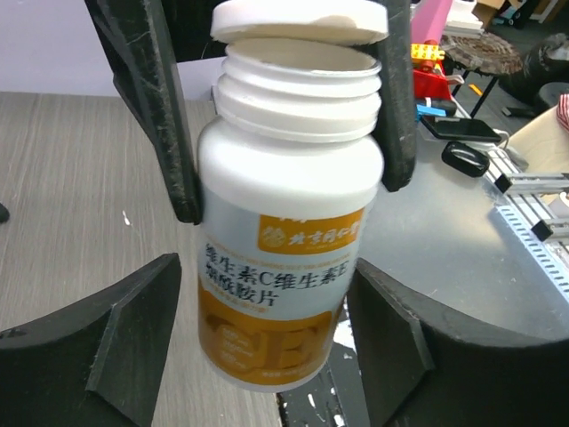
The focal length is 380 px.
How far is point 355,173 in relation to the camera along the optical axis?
8.6 cm

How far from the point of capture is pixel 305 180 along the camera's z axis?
83 millimetres

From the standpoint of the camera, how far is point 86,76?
0.652 metres

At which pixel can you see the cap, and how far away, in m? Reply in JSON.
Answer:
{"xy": [300, 20], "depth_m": 0.073}

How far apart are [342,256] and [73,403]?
65 mm

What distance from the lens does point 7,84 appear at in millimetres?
626

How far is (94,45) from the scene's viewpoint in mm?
621

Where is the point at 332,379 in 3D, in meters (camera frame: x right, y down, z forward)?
(0.052, 0.184, 0.427)

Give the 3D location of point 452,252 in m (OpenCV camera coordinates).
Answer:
(0.261, 0.060, 0.607)

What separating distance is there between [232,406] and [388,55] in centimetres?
38.3

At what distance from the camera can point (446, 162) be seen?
765 millimetres

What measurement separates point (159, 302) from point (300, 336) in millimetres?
45

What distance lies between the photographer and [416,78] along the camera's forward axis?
2.749 ft

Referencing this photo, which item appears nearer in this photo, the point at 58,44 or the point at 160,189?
the point at 160,189

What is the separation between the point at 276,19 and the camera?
0.073 m

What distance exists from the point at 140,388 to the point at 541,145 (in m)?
1.022

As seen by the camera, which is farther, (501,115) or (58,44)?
(501,115)

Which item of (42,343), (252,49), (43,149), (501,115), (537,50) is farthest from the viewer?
(537,50)
